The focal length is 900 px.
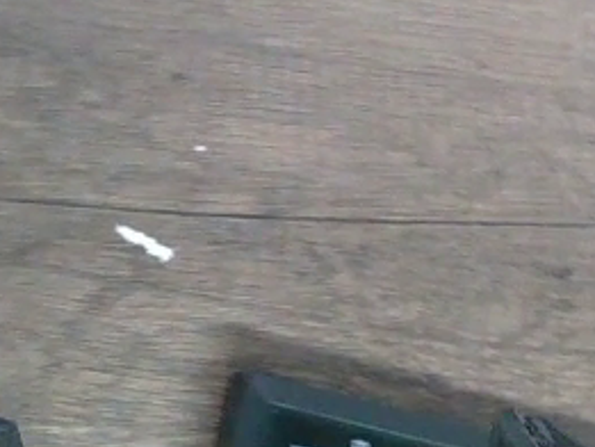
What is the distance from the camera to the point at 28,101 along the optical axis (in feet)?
0.722

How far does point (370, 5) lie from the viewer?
0.259 m

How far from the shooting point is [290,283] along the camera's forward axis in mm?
237

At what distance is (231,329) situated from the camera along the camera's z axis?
23.0 cm

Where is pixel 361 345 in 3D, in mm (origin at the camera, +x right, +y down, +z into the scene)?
(17, 32, 241)

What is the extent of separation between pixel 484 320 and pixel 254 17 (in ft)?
0.349

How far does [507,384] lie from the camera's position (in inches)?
10.02

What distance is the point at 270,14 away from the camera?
24.8cm

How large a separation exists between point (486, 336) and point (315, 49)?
93mm

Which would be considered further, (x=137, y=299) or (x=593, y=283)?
(x=593, y=283)

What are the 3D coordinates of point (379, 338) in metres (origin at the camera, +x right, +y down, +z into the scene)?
(0.022, 0.030, 0.244)

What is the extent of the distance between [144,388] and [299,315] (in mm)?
44

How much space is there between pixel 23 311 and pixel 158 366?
0.035 meters

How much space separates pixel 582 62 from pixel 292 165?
106 millimetres

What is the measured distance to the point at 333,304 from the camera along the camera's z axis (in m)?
0.241

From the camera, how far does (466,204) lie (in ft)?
0.851

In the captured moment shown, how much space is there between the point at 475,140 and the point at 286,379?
0.312 ft

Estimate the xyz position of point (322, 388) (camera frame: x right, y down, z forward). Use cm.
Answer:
(0.6, 3.9, 22.0)

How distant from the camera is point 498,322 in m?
0.257
